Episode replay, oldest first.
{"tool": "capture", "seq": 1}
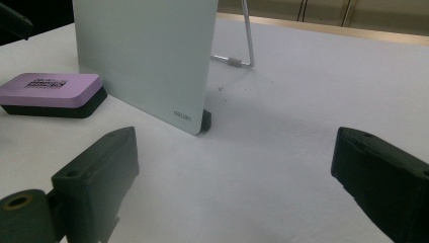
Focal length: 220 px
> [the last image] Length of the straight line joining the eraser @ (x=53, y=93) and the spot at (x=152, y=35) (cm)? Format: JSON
{"estimate_cm": 12.5}
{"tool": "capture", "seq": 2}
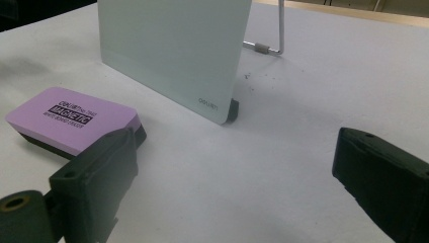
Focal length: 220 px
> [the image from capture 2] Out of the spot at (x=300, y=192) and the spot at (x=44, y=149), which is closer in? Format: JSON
{"estimate": "spot at (x=300, y=192)"}
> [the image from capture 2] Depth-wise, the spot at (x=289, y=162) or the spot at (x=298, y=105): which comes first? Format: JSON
{"estimate": "spot at (x=289, y=162)"}
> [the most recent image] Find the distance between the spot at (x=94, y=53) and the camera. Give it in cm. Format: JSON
{"estimate_cm": 32.2}
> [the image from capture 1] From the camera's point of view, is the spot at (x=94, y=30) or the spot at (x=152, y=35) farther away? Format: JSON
{"estimate": "spot at (x=94, y=30)"}
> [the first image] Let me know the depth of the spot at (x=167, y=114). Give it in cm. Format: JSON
{"estimate_cm": 21.9}
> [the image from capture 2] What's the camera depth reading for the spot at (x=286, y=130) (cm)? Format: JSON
{"estimate_cm": 18.8}
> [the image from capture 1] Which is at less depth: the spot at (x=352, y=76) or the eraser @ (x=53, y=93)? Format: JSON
{"estimate": "eraser @ (x=53, y=93)"}
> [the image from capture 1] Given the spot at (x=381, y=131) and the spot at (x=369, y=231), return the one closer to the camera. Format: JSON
{"estimate": "spot at (x=369, y=231)"}
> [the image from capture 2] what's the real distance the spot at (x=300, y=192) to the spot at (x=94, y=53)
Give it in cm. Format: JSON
{"estimate_cm": 32.7}
